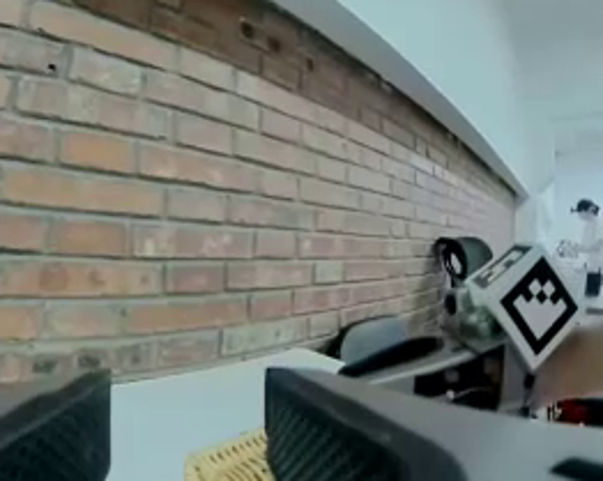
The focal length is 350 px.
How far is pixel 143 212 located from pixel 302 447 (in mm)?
428

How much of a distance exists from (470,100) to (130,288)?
4.332 ft

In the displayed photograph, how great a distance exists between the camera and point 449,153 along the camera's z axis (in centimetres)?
150.0

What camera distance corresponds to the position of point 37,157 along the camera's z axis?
332 millimetres

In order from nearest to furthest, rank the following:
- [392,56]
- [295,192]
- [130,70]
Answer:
1. [130,70]
2. [295,192]
3. [392,56]

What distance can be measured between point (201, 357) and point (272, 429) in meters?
0.481

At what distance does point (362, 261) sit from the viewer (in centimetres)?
93.2

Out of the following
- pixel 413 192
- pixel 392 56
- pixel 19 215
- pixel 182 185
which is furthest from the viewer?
pixel 413 192

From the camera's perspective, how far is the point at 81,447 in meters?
0.084

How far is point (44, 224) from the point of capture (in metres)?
0.346

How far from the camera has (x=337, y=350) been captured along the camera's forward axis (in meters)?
0.776

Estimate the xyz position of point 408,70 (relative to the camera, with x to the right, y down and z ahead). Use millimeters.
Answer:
(295, -426, 866)

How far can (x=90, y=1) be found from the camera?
1.171 ft

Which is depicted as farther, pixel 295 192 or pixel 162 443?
pixel 295 192

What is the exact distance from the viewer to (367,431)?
0.082m

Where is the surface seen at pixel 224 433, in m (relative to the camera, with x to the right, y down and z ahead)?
(-0.081, 0.239, 0.397)

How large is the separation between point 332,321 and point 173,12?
72.4 centimetres

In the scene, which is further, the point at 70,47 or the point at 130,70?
the point at 130,70

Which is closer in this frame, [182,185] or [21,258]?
[21,258]

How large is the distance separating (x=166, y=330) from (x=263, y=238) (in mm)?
245

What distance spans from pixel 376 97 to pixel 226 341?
777mm

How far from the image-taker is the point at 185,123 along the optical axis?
0.498 m

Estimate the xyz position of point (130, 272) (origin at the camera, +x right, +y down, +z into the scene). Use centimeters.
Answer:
(-23.4, 5.0, 44.3)
